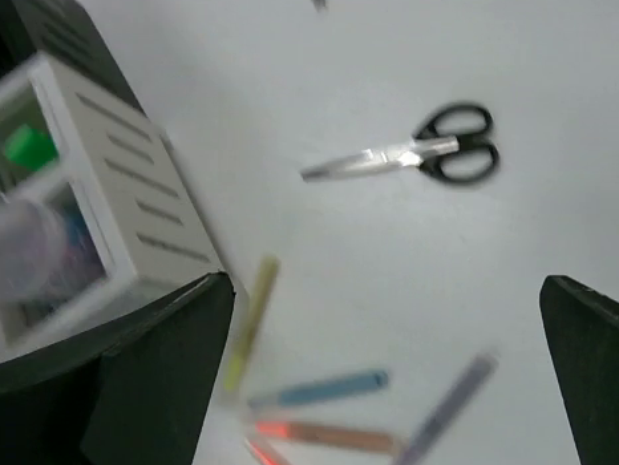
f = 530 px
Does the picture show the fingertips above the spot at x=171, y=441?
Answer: Yes
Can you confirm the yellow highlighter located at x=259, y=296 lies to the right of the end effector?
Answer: No
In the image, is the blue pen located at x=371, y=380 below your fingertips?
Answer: Yes
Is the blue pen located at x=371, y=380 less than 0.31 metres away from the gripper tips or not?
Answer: Yes
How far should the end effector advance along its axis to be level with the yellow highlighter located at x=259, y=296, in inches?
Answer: 5.3
